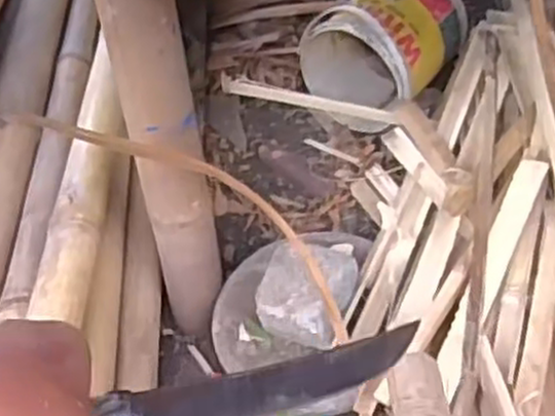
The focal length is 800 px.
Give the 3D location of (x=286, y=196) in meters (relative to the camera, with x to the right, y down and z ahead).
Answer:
(0.012, -0.016, 1.151)

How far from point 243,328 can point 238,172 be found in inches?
12.21

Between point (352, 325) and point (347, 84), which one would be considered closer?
point (352, 325)

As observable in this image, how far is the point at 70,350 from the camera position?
368 mm

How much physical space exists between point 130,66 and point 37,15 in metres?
0.490

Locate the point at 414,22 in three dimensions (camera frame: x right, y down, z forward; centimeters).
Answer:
(18.9, -25.6, 112.5)

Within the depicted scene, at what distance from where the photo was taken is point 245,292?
0.979 meters

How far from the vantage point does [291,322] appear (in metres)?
0.914

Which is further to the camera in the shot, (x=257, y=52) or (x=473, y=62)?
(x=257, y=52)

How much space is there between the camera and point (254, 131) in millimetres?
1237

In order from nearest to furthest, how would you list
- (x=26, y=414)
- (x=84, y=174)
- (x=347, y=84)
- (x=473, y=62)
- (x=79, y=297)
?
1. (x=26, y=414)
2. (x=79, y=297)
3. (x=84, y=174)
4. (x=473, y=62)
5. (x=347, y=84)

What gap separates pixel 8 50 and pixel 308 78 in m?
0.434

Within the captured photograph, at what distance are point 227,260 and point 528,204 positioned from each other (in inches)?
15.98

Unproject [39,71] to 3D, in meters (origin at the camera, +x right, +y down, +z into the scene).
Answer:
(-0.328, -0.188, 1.106)

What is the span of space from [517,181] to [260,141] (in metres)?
0.440

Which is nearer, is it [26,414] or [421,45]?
[26,414]

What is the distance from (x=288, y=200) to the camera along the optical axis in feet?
3.760

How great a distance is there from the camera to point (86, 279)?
892mm

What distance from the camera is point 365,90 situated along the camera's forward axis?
4.041 ft

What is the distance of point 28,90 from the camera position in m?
1.070

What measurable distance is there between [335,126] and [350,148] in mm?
50

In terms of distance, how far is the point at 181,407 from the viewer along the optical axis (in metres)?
0.453

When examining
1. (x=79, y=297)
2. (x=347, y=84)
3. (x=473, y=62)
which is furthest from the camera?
(x=347, y=84)
